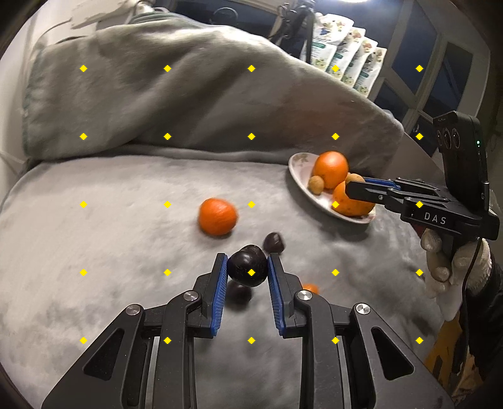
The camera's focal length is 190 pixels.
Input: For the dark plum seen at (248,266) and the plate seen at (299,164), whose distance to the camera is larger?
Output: the plate
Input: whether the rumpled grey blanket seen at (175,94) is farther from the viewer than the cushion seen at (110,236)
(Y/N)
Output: Y
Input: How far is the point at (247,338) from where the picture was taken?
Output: 13.3 centimeters
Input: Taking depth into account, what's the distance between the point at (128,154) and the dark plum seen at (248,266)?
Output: 25.4 centimeters
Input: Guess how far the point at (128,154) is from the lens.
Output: 24.6 centimeters
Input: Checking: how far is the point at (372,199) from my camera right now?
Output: 15.4 centimeters
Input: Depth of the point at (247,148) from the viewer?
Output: 32.4 centimeters
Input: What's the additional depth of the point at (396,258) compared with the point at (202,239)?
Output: 6.2 centimeters
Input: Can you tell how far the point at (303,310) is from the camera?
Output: 7.3 centimeters
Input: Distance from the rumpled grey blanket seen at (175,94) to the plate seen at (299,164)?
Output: 23.0 centimeters
